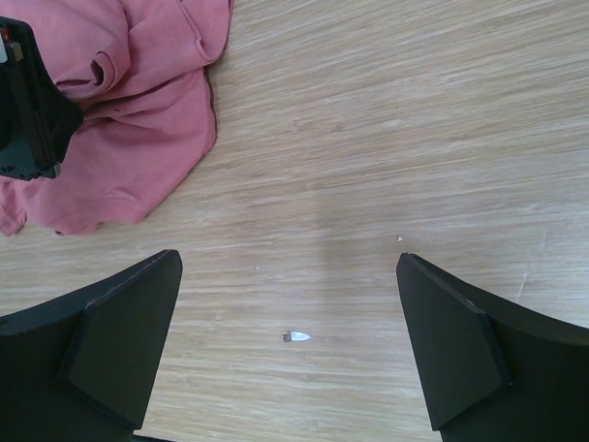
(1) Tell me the distance between the camera and point (202, 365).
Solution: 0.320 m
(2) What distance is point (528, 217) from the camera at?
Solution: 0.225 m
(3) Looking at this photo, what's the depth of point (135, 204)?
Solution: 0.334 m
(4) Check which of point (121, 274) and point (401, 236) is farther from the camera.
Solution: point (401, 236)
(5) Can you tell if point (285, 344) is closer to the camera than point (502, 255)? (yes/no)
Solution: no
